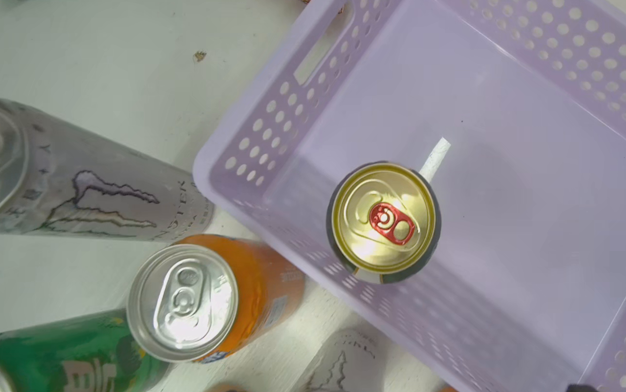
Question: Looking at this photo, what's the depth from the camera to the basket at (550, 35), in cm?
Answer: 22.6 centimetres

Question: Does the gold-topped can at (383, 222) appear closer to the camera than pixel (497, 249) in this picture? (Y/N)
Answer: Y

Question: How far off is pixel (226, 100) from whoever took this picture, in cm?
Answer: 31.6 centimetres

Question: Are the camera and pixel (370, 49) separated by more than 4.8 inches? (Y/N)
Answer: Y

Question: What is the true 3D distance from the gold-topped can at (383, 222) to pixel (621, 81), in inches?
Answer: 8.8 inches

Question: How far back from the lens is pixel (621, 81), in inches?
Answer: 8.2 inches

